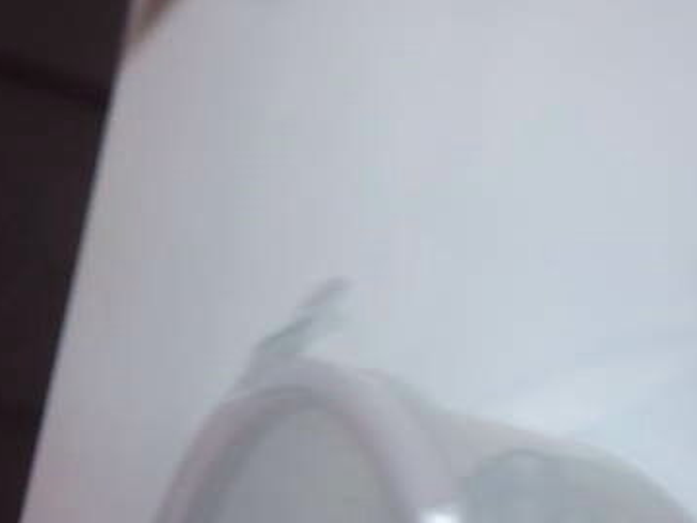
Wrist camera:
The point at x=119, y=237 to the point at x=287, y=113, how far, in centimetres? No need to be exact.
Around 30 cm
how far away is the point at x=601, y=105 from the camera in this shot
Answer in centimetres. No need to be exact.
Around 25 cm
Out of the point at x=471, y=39 and the point at x=287, y=113, which is closer in?
The point at x=471, y=39
Depth-wise, which is further back, the point at x=558, y=438 or the point at x=200, y=80?
The point at x=200, y=80
depth of the point at x=475, y=148
Answer in centimetres. No need to be exact.
Around 31 cm
